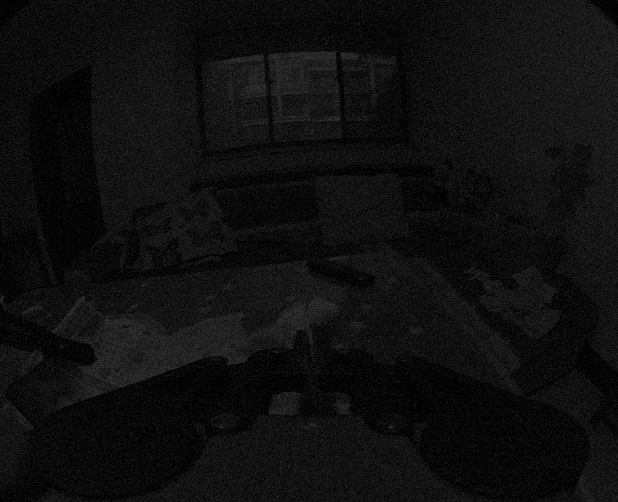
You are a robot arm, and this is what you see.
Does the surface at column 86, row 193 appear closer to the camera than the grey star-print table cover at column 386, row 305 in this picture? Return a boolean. false
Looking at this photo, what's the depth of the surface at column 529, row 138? 1.09 meters
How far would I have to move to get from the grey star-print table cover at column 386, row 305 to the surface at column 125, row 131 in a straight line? 2.26 meters
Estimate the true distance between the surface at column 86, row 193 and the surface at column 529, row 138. 3.36 meters
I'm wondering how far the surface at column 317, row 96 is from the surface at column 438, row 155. 1.26 meters
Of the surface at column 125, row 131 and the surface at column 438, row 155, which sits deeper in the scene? the surface at column 438, row 155
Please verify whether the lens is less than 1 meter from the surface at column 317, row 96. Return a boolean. false
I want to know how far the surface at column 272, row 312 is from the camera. 0.47 meters
